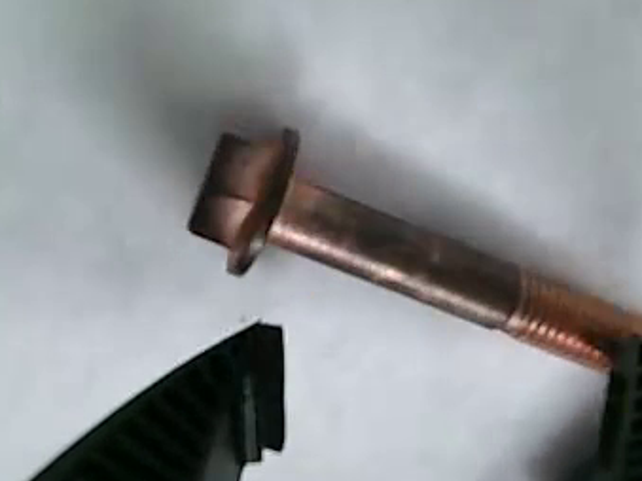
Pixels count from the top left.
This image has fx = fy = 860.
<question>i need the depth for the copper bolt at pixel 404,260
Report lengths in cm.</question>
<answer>~12.6 centimeters.</answer>
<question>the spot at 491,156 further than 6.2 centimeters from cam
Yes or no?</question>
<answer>Yes.</answer>
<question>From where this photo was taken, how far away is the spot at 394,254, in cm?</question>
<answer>~12.5 centimeters.</answer>
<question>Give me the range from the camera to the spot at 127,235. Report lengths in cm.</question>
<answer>~13.9 centimeters.</answer>
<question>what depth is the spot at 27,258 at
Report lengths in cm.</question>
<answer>~14.5 centimeters.</answer>
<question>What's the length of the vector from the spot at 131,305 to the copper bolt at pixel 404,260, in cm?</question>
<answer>~5.0 centimeters.</answer>
